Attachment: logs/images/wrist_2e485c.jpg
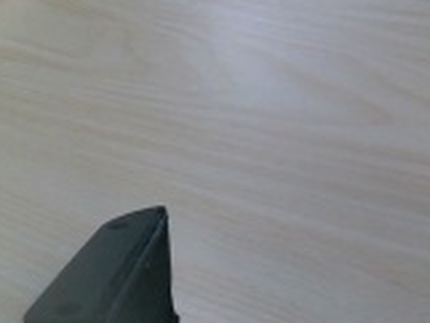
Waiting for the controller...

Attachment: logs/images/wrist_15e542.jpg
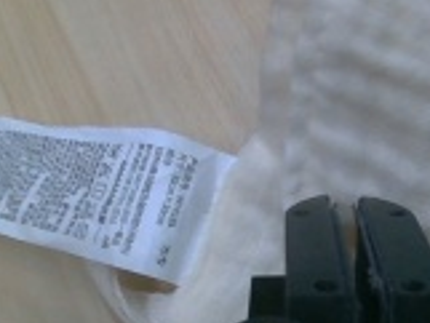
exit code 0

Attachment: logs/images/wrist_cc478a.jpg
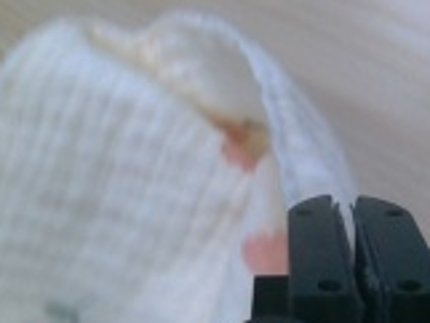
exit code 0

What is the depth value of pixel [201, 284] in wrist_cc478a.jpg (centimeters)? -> Pixel [201, 284] in wrist_cc478a.jpg lies at roughly 15.1 centimetres from the camera.
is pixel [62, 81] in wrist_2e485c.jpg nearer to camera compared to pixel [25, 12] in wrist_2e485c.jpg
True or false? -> true
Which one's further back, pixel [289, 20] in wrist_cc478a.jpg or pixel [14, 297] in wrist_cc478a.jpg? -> Measured from the camera, the farther of pixel [289, 20] in wrist_cc478a.jpg and pixel [14, 297] in wrist_cc478a.jpg is pixel [289, 20] in wrist_cc478a.jpg.
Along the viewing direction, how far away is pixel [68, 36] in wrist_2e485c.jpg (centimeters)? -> The photo places pixel [68, 36] in wrist_2e485c.jpg at a depth of 26.1 centimetres.
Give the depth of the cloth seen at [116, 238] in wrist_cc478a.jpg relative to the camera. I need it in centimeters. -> Relative to the camera, the cloth seen at [116, 238] in wrist_cc478a.jpg sits at a depth of 15.9 centimetres.
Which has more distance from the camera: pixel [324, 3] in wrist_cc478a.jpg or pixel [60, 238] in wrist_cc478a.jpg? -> Of pixel [60, 238] in wrist_cc478a.jpg and pixel [324, 3] in wrist_cc478a.jpg, the one sitting further away is pixel [324, 3] in wrist_cc478a.jpg.
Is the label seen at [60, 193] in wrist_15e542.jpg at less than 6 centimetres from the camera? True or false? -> false
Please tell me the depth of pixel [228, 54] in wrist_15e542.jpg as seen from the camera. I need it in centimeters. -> From the lens, pixel [228, 54] in wrist_15e542.jpg is about 16.6 centimetres away.
